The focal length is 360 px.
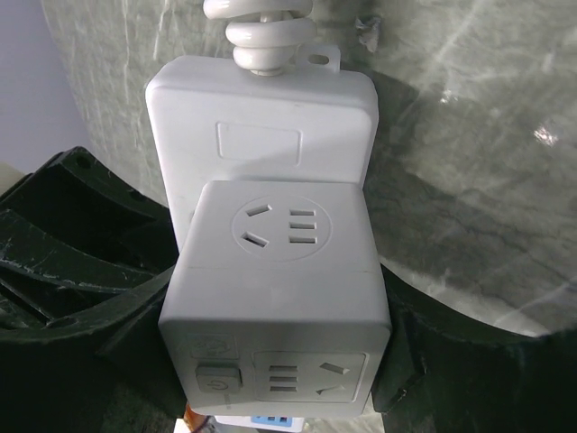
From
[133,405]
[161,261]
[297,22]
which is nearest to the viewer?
[133,405]

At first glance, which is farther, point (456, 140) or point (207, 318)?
point (456, 140)

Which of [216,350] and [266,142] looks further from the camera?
[266,142]

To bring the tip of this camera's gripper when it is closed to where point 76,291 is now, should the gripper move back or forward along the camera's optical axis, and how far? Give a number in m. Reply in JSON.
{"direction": "forward", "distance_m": 0.021}

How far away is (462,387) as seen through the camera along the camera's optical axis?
0.056 m

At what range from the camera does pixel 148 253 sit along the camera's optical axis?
0.215 metres

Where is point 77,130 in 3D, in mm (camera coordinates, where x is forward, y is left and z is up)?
(585, 364, 140)

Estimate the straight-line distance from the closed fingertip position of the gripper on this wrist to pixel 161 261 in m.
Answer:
0.103

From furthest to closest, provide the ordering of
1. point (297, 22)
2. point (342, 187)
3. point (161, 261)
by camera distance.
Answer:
point (161, 261) → point (342, 187) → point (297, 22)

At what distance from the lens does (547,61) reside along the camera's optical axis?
9.2 centimetres

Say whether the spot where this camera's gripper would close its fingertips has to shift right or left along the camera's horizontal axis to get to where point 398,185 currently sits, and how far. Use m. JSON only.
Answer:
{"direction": "right", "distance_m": 0.048}

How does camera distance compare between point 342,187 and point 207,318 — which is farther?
point 342,187

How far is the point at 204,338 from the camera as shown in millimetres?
88

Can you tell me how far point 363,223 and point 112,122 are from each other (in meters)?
0.405

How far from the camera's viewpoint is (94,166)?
0.652ft

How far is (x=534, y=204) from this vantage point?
0.360 feet

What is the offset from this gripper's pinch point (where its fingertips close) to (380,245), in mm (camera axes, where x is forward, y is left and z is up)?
(20, -46, 4)

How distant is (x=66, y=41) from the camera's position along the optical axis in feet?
1.395

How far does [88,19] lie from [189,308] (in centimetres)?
36.5

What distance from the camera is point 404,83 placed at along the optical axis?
12.5 centimetres

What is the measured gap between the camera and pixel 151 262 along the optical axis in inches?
8.61

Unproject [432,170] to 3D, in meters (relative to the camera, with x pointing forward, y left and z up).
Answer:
(0.132, -0.051, 0.016)

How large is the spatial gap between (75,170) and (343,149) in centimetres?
15.1

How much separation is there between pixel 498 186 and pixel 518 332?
59 millimetres

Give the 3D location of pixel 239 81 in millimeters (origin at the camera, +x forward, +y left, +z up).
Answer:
(113, 18, 43)

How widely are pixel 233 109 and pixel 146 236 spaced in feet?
0.409

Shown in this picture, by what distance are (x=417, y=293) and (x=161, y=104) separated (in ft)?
0.314
